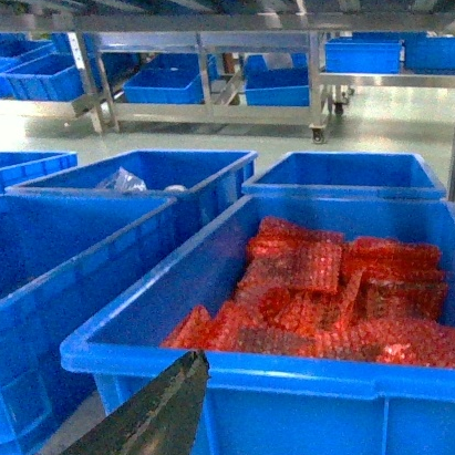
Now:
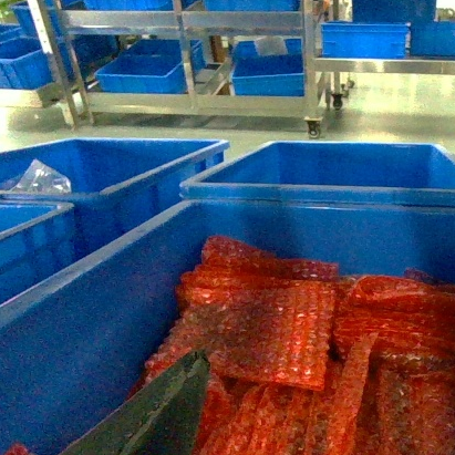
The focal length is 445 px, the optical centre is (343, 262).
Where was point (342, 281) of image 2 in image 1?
[346, 244]
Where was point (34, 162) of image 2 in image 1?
[121, 169]
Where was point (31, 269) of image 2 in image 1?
[160, 236]
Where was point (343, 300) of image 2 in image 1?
[347, 253]
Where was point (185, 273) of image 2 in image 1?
[251, 239]
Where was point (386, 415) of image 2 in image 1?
[370, 309]
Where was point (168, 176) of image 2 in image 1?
[222, 179]
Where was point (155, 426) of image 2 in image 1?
on the gripper
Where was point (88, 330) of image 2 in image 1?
[214, 261]
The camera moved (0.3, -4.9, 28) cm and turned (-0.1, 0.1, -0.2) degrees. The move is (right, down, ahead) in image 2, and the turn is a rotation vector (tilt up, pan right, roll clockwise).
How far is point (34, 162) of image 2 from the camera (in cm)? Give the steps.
In image 1: (121, 169)
Lens distortion: small
Corrected for the turn = (121, 169) rotated by (0.1, -0.1, 0.2) degrees = (120, 167)
Shift in x = 120 - 34 = 86 px
Pixels from centre = 120 - 343 = -223 px
Depth = (focal length · move right - pixels from centre · move ahead) / shift = (445 · 0.3 - (-223) · 28) / 86 = (133.5 - (-6244)) / 86 = 6377.5 / 86 = 74.2 cm
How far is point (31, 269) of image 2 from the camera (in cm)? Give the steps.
In image 1: (160, 236)
Lens distortion: small
Corrected for the turn = (160, 236) rotated by (0.1, -0.1, 0.2) degrees = (159, 235)
Shift in x = 159 - 31 = 128 px
Pixels from centre = 159 - 343 = -184 px
Depth = (focal length · move right - pixels from centre · move ahead) / shift = (445 · 0.3 - (-184) · 28) / 128 = (133.5 - (-5152)) / 128 = 5285.5 / 128 = 41.3 cm
